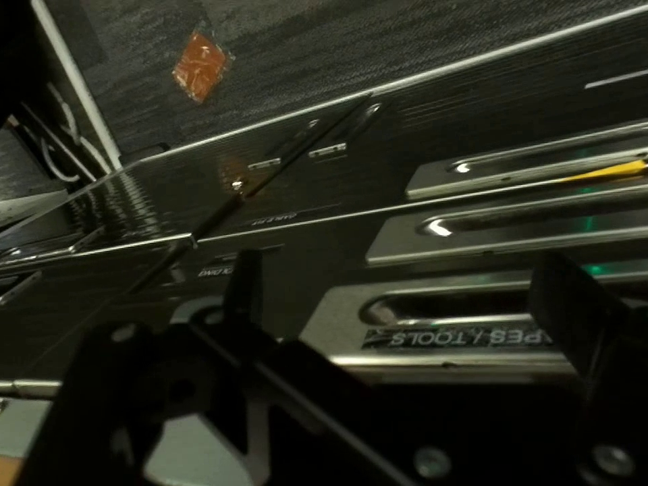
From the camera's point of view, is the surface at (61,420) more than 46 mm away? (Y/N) Y
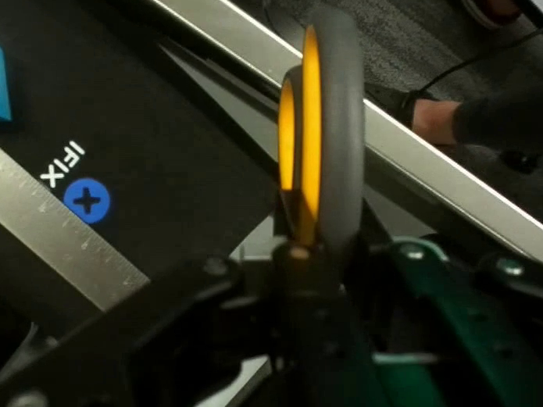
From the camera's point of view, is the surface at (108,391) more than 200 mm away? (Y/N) N
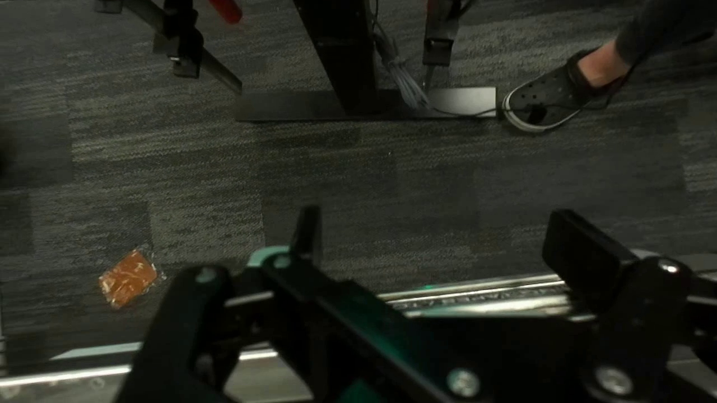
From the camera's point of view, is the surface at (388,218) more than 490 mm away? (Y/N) Y
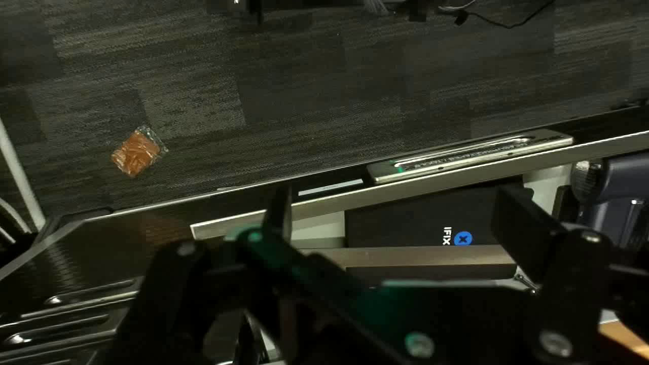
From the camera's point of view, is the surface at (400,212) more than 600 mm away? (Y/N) N
